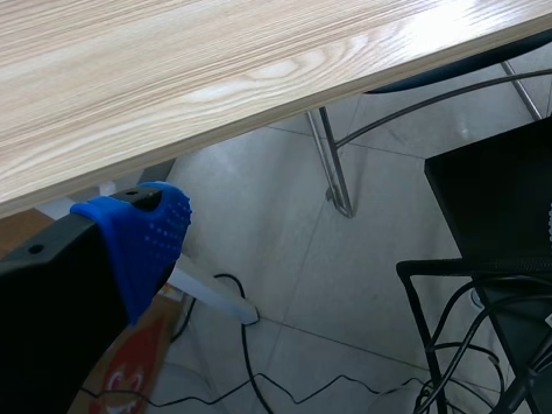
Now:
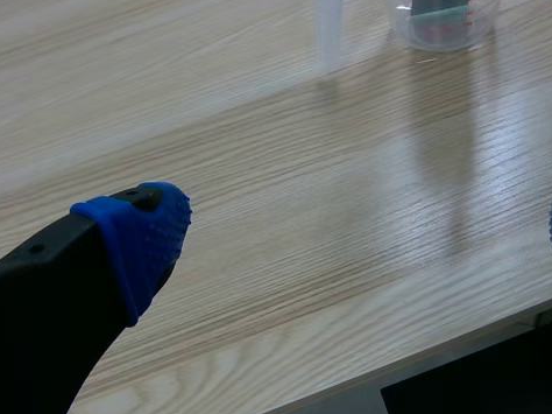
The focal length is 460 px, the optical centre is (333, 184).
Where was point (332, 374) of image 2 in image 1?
[437, 44]
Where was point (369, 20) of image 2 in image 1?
out of view
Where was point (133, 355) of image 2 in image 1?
[285, 42]
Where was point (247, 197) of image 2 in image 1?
out of view
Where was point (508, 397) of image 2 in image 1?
[526, 162]
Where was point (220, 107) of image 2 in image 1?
out of view
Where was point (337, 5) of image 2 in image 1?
out of view
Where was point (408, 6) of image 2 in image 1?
out of view
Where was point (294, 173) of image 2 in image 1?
out of view
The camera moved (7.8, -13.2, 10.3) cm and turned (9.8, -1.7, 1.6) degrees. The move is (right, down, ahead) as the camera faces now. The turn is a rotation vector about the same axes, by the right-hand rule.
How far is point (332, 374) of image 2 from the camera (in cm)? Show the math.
Match in image 1: (437, 44)
Lens distortion: small
With the camera's turn undone = (437, 44) rotated by (-9.8, 1.7, -1.6) degrees = (445, 123)
Disparity in y = 123 - 374 = -251 px
Pixels from centre = 123 - 184 = -61 px
Depth = (focal length * move down - pixels from centre * move ahead) / disparity = (460 * (-13.2) - (-61) * 10.3) / (-251) = (-6072 - (-628.3)) / (-251) = -5443.7 / (-251) = 21.7 cm
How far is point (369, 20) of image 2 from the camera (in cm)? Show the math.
Match in image 1: out of view, so can't triangulate
Estimated depth: about 35.8 cm
